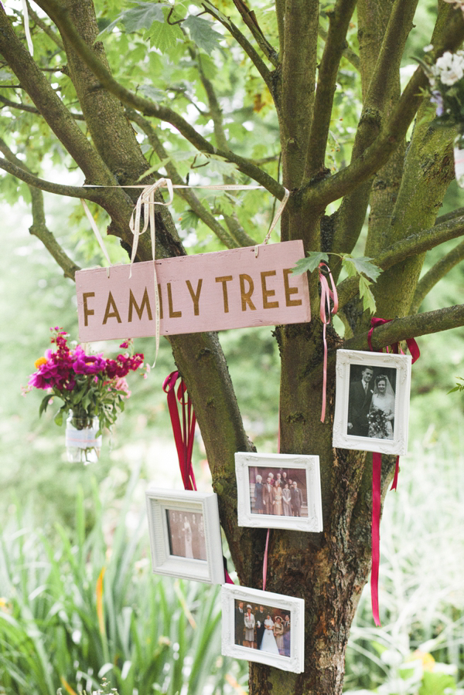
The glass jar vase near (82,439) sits 6.1 ft from the camera.
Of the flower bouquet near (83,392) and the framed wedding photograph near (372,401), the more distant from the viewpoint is the flower bouquet.
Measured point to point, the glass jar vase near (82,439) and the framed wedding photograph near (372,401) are 2.6 ft apart.
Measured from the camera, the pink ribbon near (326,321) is 4.3 ft away.
